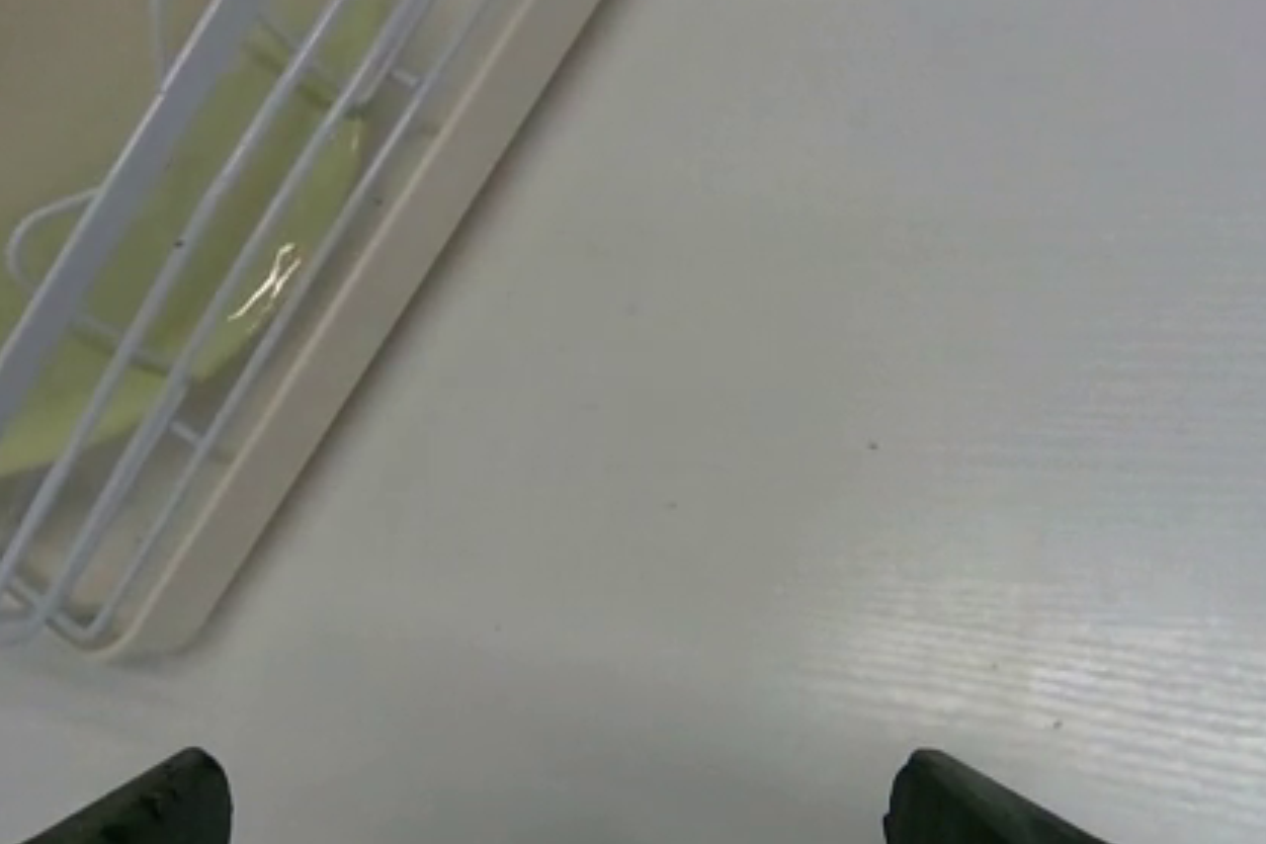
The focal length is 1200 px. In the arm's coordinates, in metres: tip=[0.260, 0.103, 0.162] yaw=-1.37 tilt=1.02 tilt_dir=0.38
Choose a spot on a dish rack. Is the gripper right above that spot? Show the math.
Dish rack: pixel (107, 551)
Where the gripper would land: (750, 776)
Error right in the picture ~ -0.168 m
Error up in the picture ~ 0.063 m
Picture right, in the arm's axes = (cos(yaw), sin(yaw)) = (cos(-1.37), sin(-1.37)) = (0.199, -0.980)
Picture up, in the arm's axes = (-sin(yaw), cos(yaw)) = (0.980, 0.199)
Move = error right * picture right + error up * picture up = -0.168 * (0.199, -0.980) + 0.063 * (0.980, 0.199) = (0.028, 0.177) m
Target = tip + move = (0.260, 0.103) + (0.028, 0.177) = (0.288, 0.280) m
Length of the move = sqrt(0.028**2 + 0.177**2) = 0.179 m
Lined up (within 0.02 m)? 0.179 >= 0.02, so no
